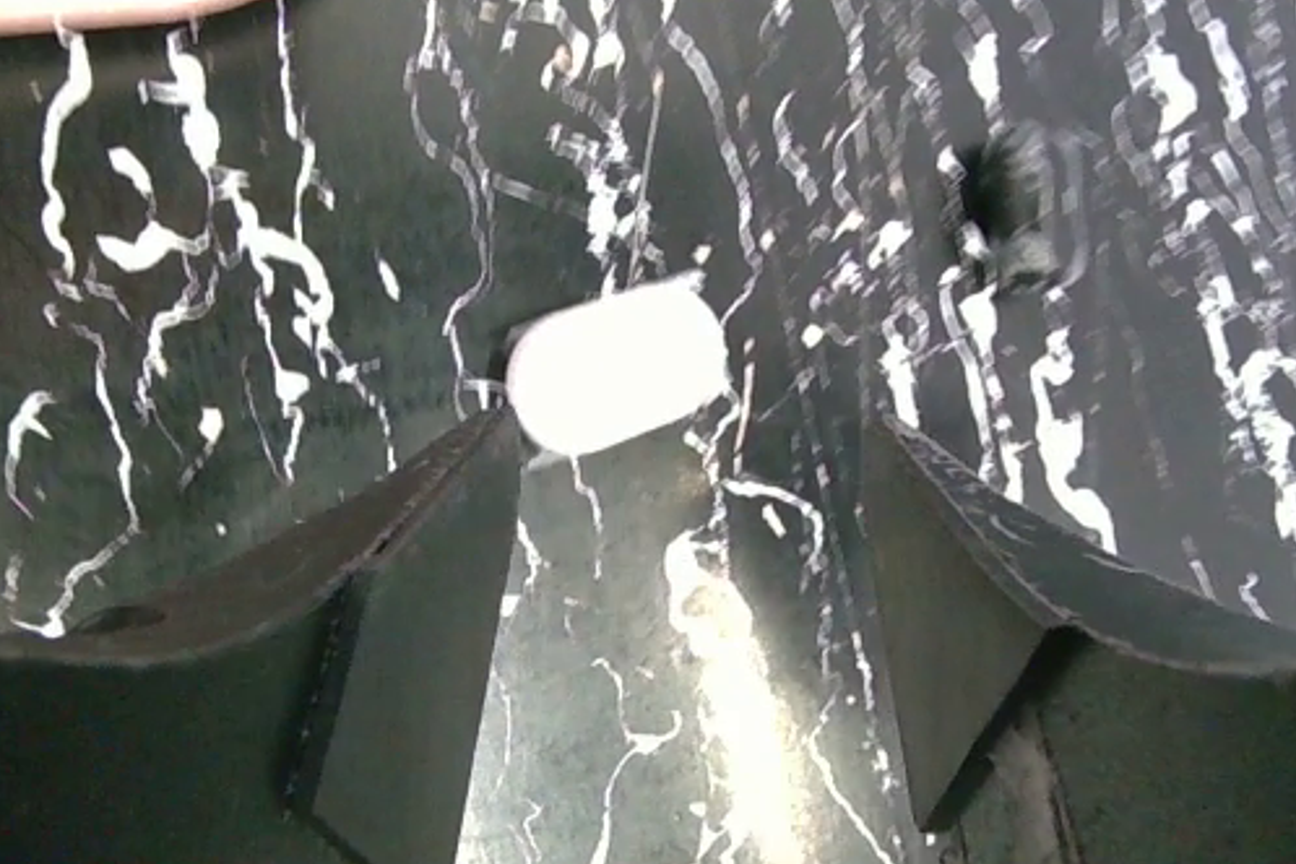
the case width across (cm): 4
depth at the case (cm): 29
